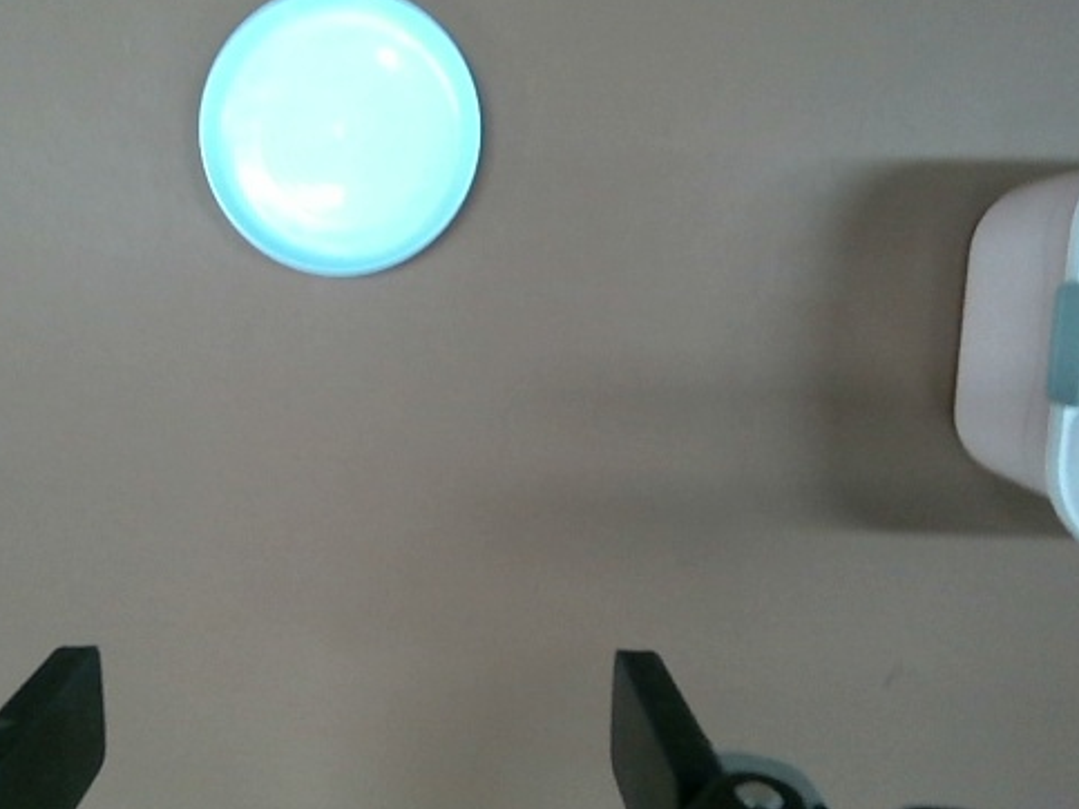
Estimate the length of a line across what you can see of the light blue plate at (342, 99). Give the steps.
True size: about 18.5 cm
Edges: (199, 130), (479, 130)
Apparent size = 479 - 199 = 280 px
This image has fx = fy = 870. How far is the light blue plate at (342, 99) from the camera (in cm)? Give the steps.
Distance from the camera = focal length * true size / apparent size = 870 * 18.5 / 280 = 57.5 cm
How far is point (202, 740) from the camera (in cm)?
63.9
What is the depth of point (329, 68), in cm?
57.5
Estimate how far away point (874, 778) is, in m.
0.629
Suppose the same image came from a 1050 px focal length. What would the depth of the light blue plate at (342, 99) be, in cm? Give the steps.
Distance from the camera = focal length * true size / apparent size = 1050 * 18.5 / 280 = 69.4 cm
